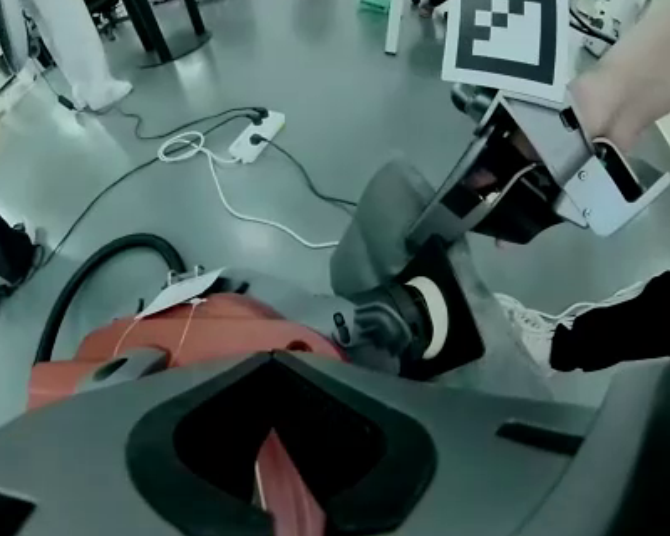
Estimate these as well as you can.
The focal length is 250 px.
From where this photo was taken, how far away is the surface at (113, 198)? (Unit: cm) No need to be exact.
61

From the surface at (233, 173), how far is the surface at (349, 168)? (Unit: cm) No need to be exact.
34

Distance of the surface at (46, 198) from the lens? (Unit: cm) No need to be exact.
59

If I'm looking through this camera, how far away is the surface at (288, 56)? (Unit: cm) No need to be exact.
96

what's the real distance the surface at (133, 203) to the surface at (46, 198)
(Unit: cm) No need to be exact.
55

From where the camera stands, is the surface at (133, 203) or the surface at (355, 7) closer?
surface at (133, 203)

